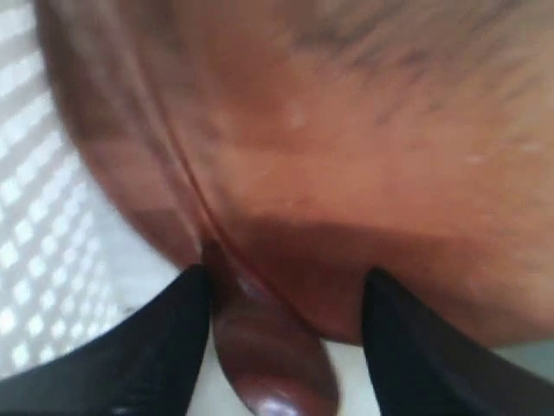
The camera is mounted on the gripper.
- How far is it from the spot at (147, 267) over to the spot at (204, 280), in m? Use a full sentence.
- Going straight from the spot at (147, 267) to the spot at (204, 280) covers 0.039 meters.
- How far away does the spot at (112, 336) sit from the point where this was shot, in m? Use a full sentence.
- In this image, the depth of the spot at (112, 336) is roughly 0.081 meters.
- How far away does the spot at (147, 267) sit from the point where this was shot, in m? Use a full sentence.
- In camera coordinates, the spot at (147, 267) has a depth of 0.147 meters.
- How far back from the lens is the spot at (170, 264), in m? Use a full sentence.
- From the lens, the spot at (170, 264) is about 0.147 meters away.
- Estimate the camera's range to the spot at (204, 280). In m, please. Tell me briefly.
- The depth of the spot at (204, 280) is 0.117 meters.
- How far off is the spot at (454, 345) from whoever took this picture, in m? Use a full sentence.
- The photo places the spot at (454, 345) at a depth of 0.079 meters.
